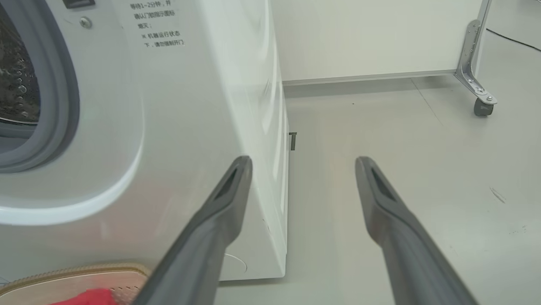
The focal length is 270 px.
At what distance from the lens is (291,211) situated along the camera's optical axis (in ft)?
1.871

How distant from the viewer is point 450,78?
886 mm

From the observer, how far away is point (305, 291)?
1.458 feet

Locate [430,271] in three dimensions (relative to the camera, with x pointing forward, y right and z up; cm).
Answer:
(6.0, 3.7, -2.8)

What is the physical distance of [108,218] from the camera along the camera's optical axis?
331 mm

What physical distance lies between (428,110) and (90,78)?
0.835 meters

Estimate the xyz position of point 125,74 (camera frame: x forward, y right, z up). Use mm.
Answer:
(219, -116, 62)

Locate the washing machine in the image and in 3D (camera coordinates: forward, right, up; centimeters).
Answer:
[201,81], at (20.2, -5.2, 5.3)

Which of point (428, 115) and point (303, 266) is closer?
point (303, 266)

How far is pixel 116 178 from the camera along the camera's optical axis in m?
0.305

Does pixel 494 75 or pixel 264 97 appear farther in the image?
pixel 494 75

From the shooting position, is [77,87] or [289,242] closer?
[77,87]

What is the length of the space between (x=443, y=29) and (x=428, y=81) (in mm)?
228

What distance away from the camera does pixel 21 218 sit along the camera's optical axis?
0.353 m

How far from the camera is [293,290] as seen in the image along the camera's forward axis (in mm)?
449

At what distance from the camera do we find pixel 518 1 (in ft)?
4.645

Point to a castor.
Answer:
[483, 107]

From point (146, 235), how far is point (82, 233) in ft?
0.264

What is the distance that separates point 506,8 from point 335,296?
74.25 inches
